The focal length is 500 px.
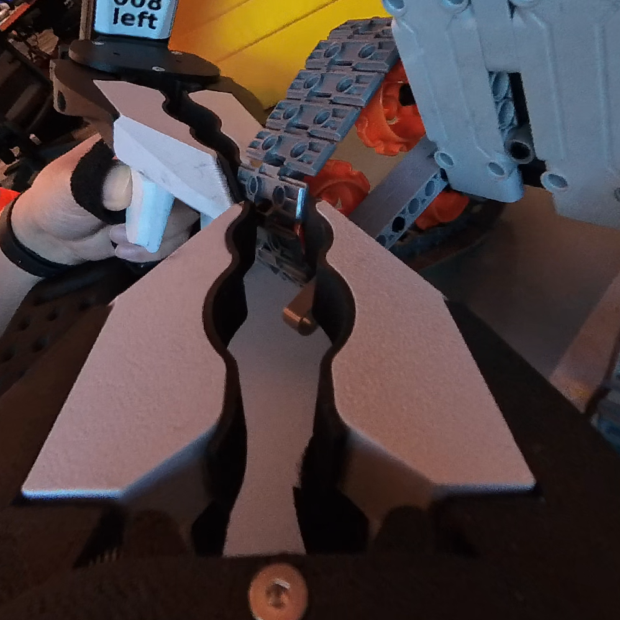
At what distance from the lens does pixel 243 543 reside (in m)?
0.178

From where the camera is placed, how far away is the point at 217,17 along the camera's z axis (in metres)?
0.296

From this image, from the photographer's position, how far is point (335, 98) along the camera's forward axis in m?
0.143

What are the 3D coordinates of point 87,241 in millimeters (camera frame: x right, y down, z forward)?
(-128, -41, 278)

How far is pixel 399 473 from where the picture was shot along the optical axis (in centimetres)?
7.0

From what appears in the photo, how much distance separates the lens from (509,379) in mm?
83

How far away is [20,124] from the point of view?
2089 mm

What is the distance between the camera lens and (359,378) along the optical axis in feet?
0.269

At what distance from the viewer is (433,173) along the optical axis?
138 millimetres

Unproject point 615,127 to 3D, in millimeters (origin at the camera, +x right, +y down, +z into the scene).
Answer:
(60, -37, 97)

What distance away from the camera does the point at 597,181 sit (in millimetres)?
109
